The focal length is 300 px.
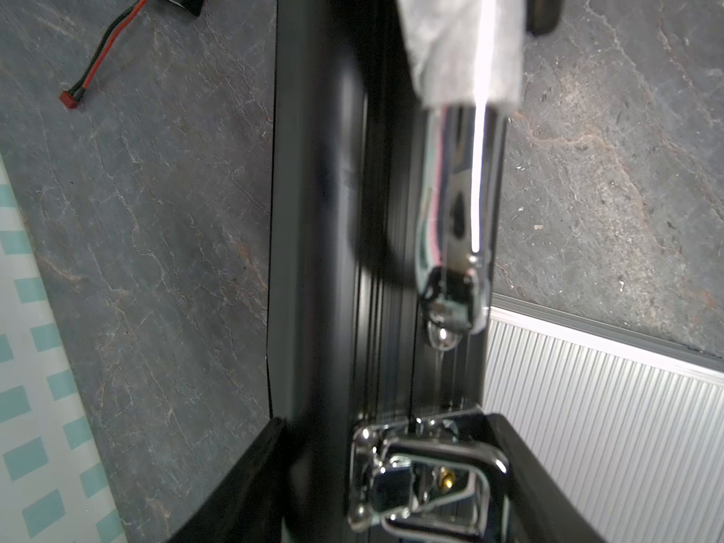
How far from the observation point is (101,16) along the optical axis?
34.6 centimetres

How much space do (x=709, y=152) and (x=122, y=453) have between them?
633 mm

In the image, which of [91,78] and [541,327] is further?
[91,78]

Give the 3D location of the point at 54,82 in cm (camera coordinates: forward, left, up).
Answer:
(37.3, 34.6, 20.2)

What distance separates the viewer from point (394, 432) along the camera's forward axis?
0.078 meters

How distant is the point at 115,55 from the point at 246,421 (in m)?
0.391

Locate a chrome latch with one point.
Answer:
[424, 479]

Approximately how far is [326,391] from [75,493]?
0.523 meters

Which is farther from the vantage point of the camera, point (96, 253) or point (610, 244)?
point (96, 253)

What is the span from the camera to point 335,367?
75 mm

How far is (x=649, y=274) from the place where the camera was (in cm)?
21.3

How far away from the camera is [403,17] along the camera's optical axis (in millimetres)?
42

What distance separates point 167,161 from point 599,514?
462 mm

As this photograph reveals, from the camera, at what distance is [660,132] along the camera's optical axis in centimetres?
20.3

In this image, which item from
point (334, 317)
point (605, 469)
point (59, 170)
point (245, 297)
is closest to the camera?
point (334, 317)

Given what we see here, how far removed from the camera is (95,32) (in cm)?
34.9

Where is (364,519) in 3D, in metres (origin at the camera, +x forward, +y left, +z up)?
(0.077, -0.001, -0.058)

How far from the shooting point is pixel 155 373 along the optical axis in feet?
1.202
